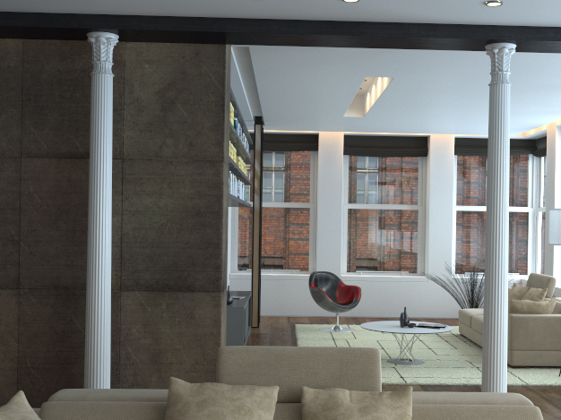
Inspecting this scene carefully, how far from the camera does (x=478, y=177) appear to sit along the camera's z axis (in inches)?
522

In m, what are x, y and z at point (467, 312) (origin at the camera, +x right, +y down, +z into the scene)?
(2.50, 1.37, 10.53)

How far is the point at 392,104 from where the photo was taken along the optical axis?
9.64m

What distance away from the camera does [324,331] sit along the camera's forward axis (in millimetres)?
11025

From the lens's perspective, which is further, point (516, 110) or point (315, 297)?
point (315, 297)

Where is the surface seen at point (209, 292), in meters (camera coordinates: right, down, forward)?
(-0.55, 0.63, 6.12)

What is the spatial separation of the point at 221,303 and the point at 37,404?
1.60 meters

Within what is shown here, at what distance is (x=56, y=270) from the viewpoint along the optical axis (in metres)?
6.13

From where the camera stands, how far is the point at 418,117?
10803 mm

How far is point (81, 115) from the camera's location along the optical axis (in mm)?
6143

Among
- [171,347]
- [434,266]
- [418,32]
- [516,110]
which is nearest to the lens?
[418,32]

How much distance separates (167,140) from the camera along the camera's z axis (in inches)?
242

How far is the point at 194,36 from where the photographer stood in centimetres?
587

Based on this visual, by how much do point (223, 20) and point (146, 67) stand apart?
80cm

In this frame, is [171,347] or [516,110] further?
[516,110]

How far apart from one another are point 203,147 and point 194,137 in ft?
0.33

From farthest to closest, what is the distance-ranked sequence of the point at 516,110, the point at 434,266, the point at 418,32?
1. the point at 434,266
2. the point at 516,110
3. the point at 418,32

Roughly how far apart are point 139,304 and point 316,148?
7.41m

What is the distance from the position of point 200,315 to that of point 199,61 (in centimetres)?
195

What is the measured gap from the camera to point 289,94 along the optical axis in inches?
358

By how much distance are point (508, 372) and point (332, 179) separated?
5494 millimetres

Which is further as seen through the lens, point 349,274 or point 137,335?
point 349,274

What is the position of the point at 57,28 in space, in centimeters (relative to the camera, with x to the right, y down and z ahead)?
(-158, -129, 574)
